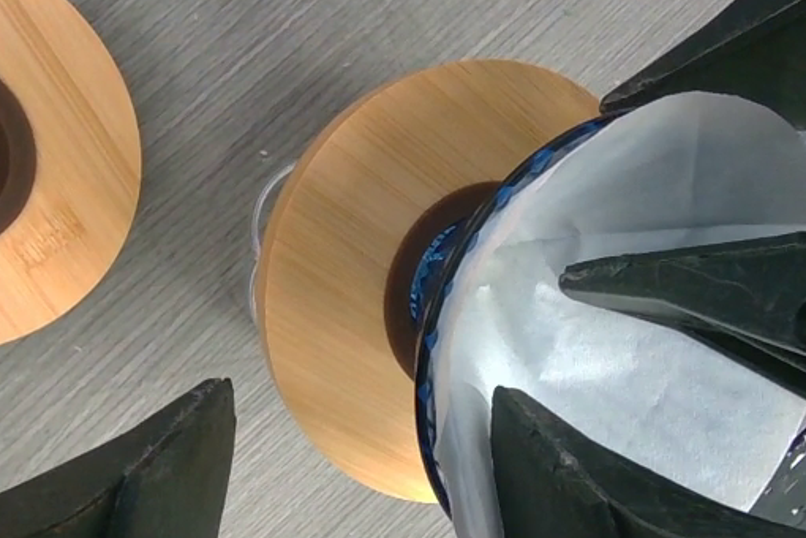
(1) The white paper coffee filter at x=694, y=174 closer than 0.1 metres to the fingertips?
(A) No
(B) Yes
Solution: B
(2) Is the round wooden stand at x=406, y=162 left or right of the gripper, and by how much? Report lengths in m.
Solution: 0.011 metres right
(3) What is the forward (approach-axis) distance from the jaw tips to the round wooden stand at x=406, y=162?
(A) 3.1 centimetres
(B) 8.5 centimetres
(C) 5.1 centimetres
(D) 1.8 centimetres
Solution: C
